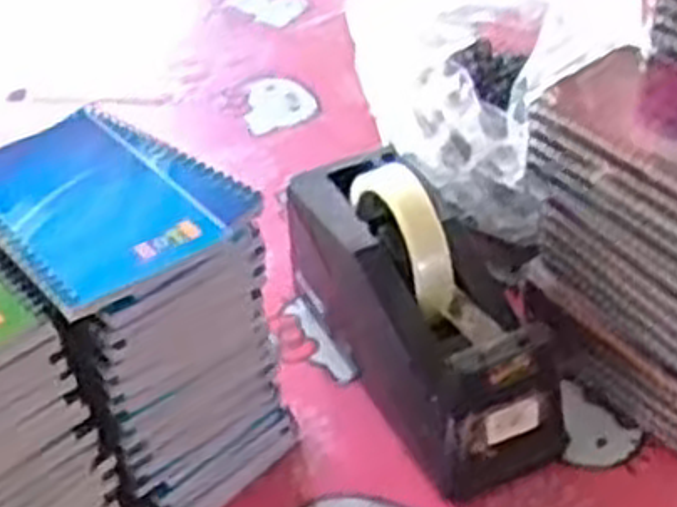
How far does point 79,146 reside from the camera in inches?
23.82

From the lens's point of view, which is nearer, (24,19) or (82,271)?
(82,271)

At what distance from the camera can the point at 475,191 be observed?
698 millimetres

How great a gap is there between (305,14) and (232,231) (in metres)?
0.562

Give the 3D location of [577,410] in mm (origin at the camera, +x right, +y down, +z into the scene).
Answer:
(137, 90, 681)

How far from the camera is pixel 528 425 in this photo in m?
0.617

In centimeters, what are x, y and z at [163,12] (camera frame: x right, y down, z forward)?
(-15.3, -21.1, 106.2)

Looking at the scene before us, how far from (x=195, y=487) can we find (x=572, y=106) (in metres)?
0.287

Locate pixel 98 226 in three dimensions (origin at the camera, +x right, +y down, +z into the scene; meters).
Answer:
(-0.108, -0.012, 0.547)

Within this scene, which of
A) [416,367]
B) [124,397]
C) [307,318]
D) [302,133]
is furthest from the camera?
[302,133]

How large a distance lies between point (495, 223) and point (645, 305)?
109 millimetres

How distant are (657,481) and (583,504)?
1.75 inches

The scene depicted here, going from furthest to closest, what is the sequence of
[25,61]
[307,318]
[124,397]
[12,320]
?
[25,61] → [307,318] → [124,397] → [12,320]

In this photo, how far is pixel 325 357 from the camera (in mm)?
716

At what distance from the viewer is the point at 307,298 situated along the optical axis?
743mm

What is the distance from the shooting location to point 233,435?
62.6cm

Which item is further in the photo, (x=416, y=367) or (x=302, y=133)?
(x=302, y=133)

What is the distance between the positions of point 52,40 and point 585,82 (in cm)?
53.5

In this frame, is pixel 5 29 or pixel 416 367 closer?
pixel 416 367

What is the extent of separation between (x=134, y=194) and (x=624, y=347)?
0.277m

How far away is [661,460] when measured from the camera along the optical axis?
25.41 inches

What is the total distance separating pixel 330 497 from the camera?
64.0cm

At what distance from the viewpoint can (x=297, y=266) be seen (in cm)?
74.0
